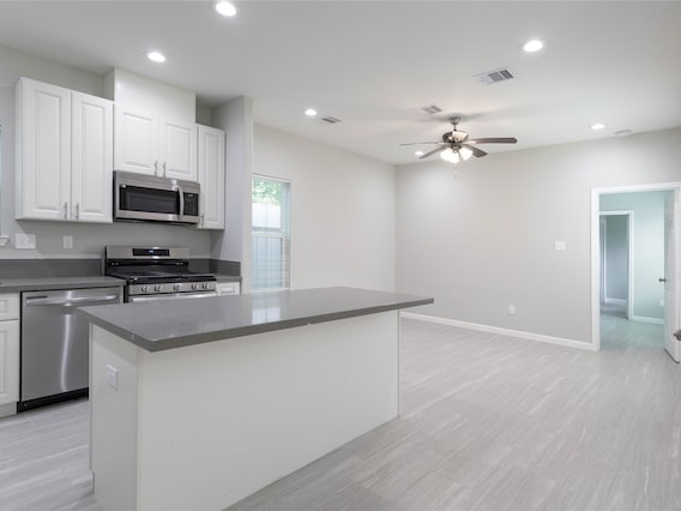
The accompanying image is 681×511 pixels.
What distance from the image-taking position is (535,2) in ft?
7.86

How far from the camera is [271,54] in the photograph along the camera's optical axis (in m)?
3.09

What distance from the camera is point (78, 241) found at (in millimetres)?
3423

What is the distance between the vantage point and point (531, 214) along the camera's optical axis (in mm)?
5585

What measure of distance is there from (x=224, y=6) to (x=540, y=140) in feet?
14.4

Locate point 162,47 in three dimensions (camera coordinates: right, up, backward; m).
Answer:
(-1.38, 1.61, -2.98)

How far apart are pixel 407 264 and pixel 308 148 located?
277cm

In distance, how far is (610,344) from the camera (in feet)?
17.3

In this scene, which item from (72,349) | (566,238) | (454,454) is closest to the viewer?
(454,454)

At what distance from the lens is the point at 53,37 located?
2872 millimetres

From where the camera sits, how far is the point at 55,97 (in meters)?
3.04

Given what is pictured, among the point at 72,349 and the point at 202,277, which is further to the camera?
the point at 202,277

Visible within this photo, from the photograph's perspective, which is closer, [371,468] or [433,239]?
[371,468]

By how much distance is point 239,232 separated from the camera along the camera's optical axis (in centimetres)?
399

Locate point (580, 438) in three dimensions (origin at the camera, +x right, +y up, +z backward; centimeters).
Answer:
(163, -124, -264)

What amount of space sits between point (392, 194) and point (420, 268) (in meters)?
1.41

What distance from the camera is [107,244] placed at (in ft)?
11.8

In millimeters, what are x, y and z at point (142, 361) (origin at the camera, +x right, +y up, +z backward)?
(-783, -418, -1521)

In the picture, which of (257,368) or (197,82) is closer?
(257,368)

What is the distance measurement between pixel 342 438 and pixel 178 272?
2468 mm

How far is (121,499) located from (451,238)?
5.64 m

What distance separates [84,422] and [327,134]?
413cm

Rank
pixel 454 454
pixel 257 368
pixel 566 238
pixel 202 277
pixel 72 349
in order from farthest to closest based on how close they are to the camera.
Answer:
pixel 566 238 → pixel 202 277 → pixel 72 349 → pixel 454 454 → pixel 257 368
